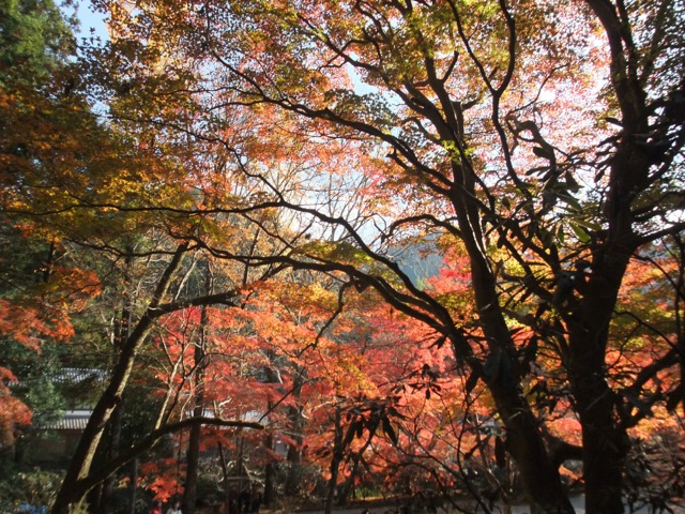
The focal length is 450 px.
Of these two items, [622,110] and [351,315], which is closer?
[622,110]

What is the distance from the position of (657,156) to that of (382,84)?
4.51 metres

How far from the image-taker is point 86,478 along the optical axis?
653 centimetres

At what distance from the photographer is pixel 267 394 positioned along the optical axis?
32.6 ft

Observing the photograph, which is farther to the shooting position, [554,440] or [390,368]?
[390,368]

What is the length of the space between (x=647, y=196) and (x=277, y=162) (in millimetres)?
6084

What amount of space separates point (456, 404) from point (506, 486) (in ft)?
13.0

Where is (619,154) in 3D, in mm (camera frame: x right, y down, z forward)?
(1283, -474, 2090)

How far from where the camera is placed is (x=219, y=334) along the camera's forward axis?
10.5 m

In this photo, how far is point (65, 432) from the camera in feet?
54.2

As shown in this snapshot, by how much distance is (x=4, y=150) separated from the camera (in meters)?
8.05

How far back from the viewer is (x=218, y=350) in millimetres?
10148

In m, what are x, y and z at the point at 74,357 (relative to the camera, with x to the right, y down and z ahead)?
(-6.87, 2.56, 11.55)

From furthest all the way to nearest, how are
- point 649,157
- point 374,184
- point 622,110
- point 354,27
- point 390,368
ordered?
point 390,368 > point 374,184 > point 354,27 > point 622,110 > point 649,157

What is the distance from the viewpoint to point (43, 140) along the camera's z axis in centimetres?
583

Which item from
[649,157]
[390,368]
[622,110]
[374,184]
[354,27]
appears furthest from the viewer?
[390,368]

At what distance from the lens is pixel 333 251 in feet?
19.2

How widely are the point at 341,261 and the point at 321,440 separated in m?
5.32

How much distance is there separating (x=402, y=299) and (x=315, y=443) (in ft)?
21.4

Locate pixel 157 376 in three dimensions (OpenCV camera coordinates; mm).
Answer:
(-3805, 2459, 9289)

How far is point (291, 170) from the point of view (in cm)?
1042

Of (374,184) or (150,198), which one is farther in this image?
(374,184)

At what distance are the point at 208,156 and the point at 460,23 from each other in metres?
4.12
